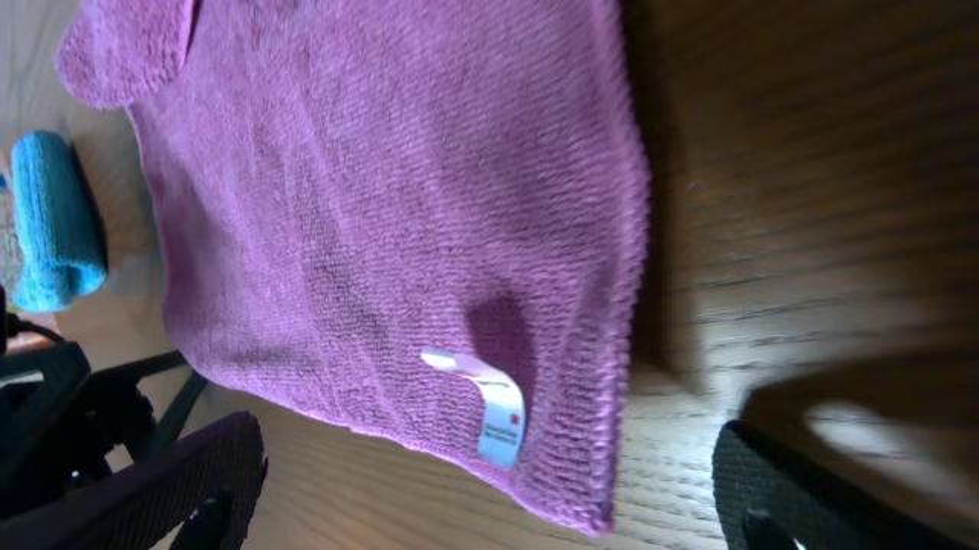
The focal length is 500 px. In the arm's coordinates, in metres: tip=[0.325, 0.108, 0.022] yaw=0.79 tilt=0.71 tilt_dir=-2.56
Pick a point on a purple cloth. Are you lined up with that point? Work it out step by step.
Purple cloth: pixel (392, 150)
Where the gripper would land, going straight down: (535, 417)
Gap right in the picture ≈ -0.063 m
Gap up in the picture ≈ 0.054 m
Picture right, in the arm's axes = (cos(yaw), sin(yaw)) = (cos(0.79), sin(0.79)) = (0.704, 0.710)
Picture up, in the arm's axes = (-sin(yaw), cos(yaw)) = (-0.710, 0.704)
Move = gap right × picture right + gap up × picture up = -0.063 × (0.704, 0.710) + 0.054 × (-0.710, 0.704) = (-0.083, -0.007) m
Goal = tip + move = (0.325, 0.108) + (-0.083, -0.007) = (0.242, 0.101) m
Distance to move = √((-0.083)² + (-0.007)²) = 0.083 m
Lined up (within 0.02 m)? 0.083 ≥ 0.02, so no
